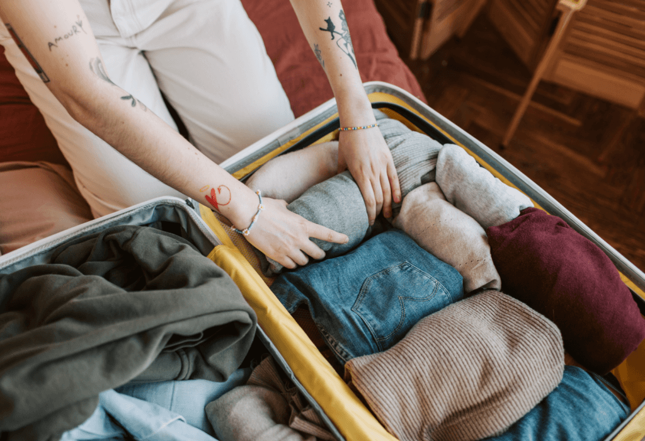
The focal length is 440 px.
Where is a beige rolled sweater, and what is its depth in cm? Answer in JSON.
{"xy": [449, 237], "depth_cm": 65.5}
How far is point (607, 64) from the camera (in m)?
1.407
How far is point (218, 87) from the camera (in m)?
0.897
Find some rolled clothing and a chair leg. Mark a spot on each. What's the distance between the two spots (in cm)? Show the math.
Rolled clothing: pixel (370, 293), depth: about 62.4 cm
Chair leg: pixel (538, 74), depth: about 124.9 cm
Gap across the image: about 75.4 cm
Depth gap = 124.9 - 62.4 = 62.5 cm
Total distance = sqrt(gap across the image^2 + depth gap^2) = sqrt(75.4^2 + 62.5^2) = 97.9 cm
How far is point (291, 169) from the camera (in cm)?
75.1
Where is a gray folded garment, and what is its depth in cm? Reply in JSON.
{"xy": [348, 195], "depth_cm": 70.0}
